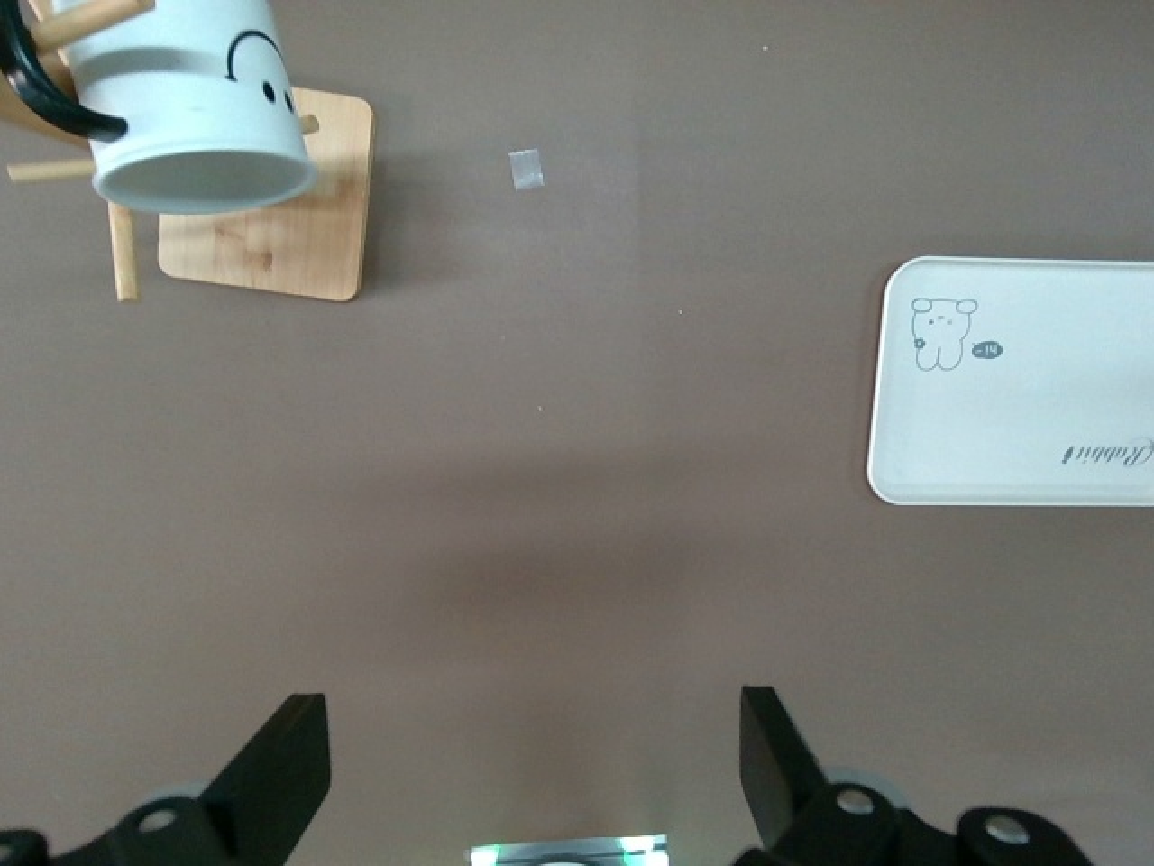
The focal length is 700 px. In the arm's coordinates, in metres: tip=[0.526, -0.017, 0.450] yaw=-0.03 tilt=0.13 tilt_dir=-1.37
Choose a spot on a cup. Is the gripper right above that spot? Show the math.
Cup: pixel (186, 112)
Where the gripper would land: (555, 404)
Gap right in the image ≈ -0.142 m
Gap up in the image ≈ 0.170 m
Image right, in the arm's axes = (cos(yaw), sin(yaw)) = (cos(-0.03), sin(-0.03)) = (1.000, -0.030)
Image up, in the arm's axes = (-sin(yaw), cos(yaw)) = (0.030, 1.000)
Move = gap right × image right + gap up × image up = -0.142 × (1.000, -0.030) + 0.170 × (0.030, 1.000) = (-0.137, 0.174) m
New position = tip + move = (0.526, -0.017) + (-0.137, 0.174) = (0.389, 0.157) m
Length of the move = √((-0.137)² + 0.174²) = 0.221 m
Lined up (within 0.02 m)? 0.221 ≥ 0.02, so no
